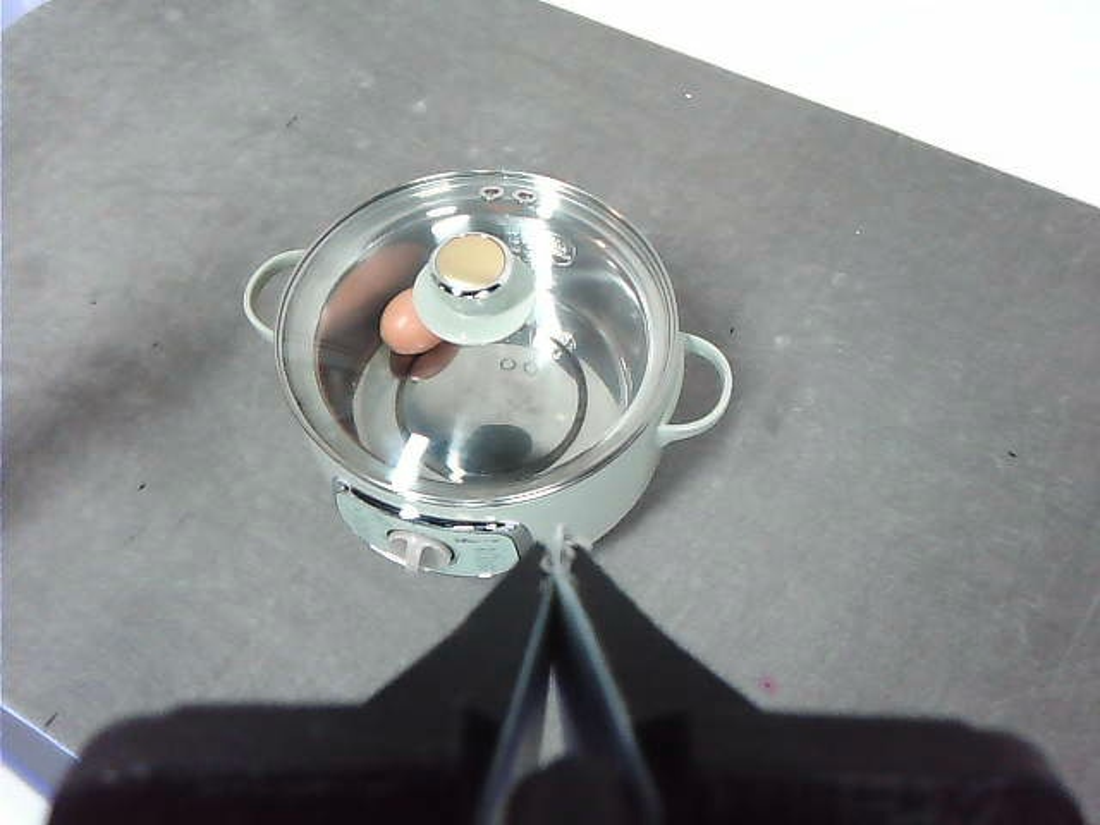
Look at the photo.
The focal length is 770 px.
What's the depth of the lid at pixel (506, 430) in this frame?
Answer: About 56 cm.
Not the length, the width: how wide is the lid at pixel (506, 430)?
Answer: About 23 cm.
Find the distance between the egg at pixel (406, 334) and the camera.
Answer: About 52 cm.
